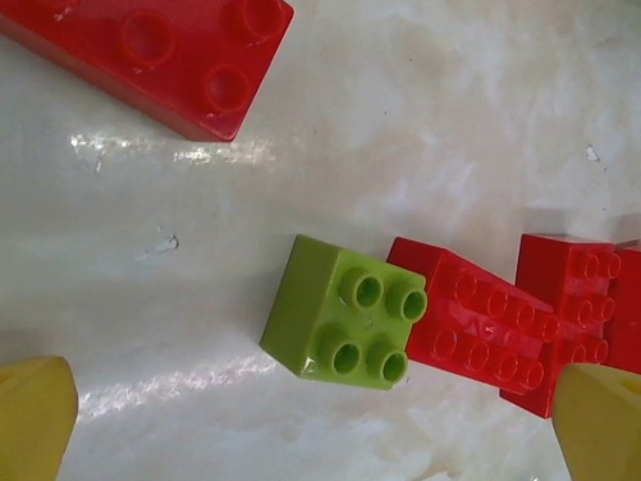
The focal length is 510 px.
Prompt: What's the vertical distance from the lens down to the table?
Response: It's 11.1 cm up.

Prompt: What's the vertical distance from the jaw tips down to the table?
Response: The drop is 3.7 cm.

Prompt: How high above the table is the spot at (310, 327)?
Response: Its height is 1.7 cm.

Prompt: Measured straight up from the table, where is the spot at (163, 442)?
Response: It's 0.0 cm up.

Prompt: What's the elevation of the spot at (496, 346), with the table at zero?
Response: It's 2.1 cm up.

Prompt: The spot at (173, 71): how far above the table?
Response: It's 2.0 cm up.

